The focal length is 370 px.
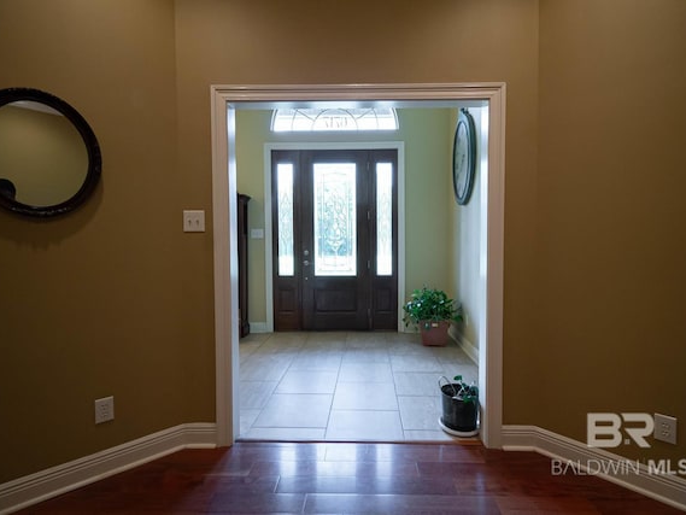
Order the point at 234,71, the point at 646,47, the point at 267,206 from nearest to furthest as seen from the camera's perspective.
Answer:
the point at 646,47
the point at 234,71
the point at 267,206

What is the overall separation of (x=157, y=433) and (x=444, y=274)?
144 inches

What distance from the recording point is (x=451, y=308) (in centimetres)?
427

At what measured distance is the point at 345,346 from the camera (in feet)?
13.5

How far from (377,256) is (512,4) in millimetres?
3198

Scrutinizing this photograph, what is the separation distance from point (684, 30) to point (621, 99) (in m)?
0.30

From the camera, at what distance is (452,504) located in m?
1.59

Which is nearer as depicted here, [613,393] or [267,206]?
[613,393]

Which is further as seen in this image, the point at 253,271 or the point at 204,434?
the point at 253,271

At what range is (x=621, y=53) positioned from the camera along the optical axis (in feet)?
5.32

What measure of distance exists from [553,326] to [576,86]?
1.22 m

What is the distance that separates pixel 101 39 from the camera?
5.93 feet

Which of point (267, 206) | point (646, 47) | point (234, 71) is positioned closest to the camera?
point (646, 47)

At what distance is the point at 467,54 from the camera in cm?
194

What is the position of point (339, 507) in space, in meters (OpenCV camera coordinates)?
(-0.01, 1.09, 1.60)

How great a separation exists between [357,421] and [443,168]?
3445 millimetres

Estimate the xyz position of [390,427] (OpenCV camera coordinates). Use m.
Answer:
(0.29, 1.05, 2.25)

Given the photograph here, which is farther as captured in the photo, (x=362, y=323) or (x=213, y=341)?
(x=362, y=323)

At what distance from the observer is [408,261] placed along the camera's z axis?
4749mm

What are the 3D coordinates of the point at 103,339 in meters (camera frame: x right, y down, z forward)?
(-1.18, 0.41, 1.85)

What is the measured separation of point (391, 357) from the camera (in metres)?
3.71

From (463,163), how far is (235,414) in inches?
126

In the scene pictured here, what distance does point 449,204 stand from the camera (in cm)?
466
